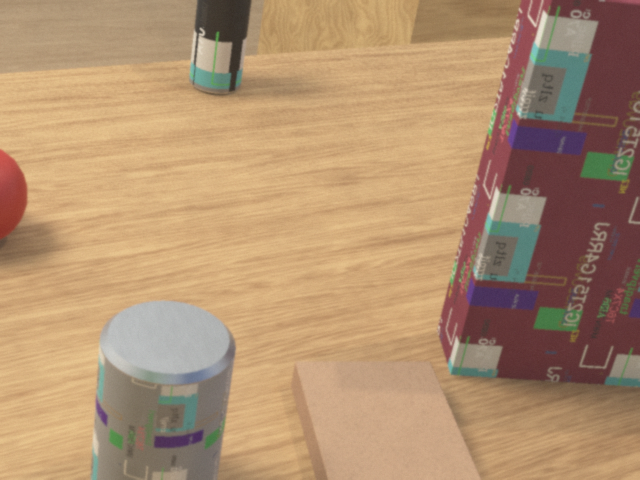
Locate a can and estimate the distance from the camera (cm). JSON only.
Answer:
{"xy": [161, 393], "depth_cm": 59.7}

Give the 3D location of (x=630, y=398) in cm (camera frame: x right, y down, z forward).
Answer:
(22.4, 11.5, 82.6)

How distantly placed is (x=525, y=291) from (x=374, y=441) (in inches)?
6.22

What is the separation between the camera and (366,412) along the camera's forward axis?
0.732 m

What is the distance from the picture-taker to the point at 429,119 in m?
1.188

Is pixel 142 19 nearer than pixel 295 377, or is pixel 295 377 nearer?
pixel 295 377

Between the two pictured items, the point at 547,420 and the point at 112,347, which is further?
the point at 547,420

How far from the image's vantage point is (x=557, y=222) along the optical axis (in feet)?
2.478

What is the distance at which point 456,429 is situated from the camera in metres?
0.731

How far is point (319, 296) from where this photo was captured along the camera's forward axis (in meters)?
0.877

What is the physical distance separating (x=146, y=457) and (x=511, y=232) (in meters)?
0.287

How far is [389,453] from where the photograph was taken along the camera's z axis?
2.302ft

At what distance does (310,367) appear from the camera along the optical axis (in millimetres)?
763

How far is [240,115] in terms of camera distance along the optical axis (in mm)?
1127

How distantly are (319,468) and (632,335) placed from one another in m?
0.261

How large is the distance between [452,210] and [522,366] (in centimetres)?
24.1

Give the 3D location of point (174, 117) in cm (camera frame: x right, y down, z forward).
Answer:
(-14.0, -11.8, 110.0)

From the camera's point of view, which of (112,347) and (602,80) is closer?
(112,347)
